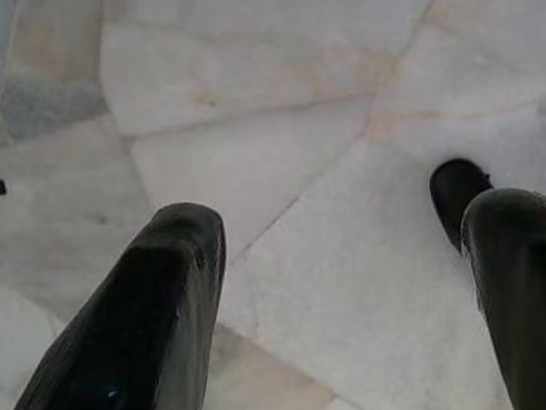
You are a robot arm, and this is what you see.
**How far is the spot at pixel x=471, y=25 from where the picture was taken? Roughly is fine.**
Maybe 579 millimetres.

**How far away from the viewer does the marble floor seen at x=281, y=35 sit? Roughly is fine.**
The marble floor seen at x=281, y=35 sits about 629 millimetres away.

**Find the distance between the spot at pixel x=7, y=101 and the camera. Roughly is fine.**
I'd say 742 millimetres.

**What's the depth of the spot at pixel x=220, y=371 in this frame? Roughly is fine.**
Looks like 725 millimetres.

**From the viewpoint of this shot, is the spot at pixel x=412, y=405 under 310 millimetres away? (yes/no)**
no

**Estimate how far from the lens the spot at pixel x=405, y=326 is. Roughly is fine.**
It's about 644 millimetres away.

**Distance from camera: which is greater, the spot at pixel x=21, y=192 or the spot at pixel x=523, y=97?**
The spot at pixel x=21, y=192 is deeper.

